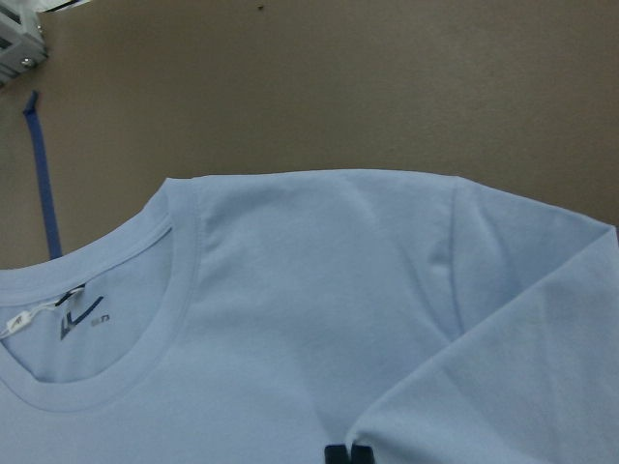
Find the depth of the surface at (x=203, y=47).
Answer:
285 millimeters
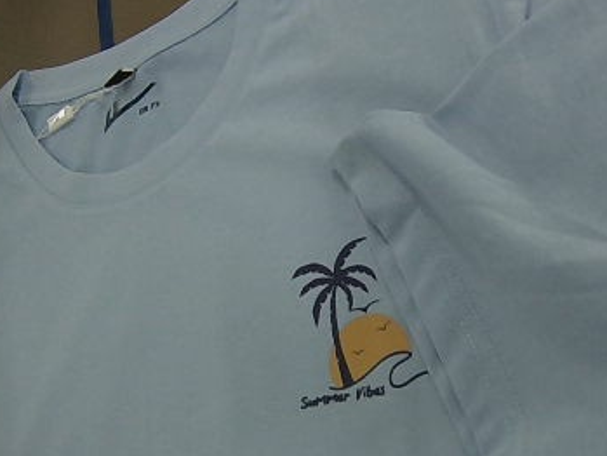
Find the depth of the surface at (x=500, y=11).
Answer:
345 millimeters
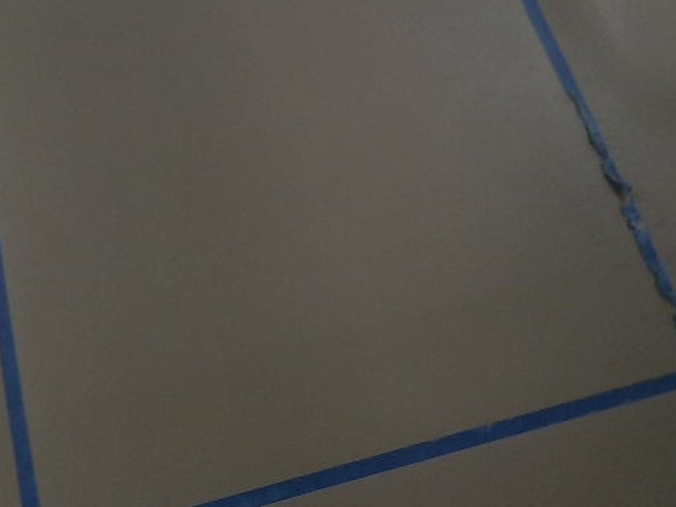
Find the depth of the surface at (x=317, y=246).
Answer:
428 millimeters
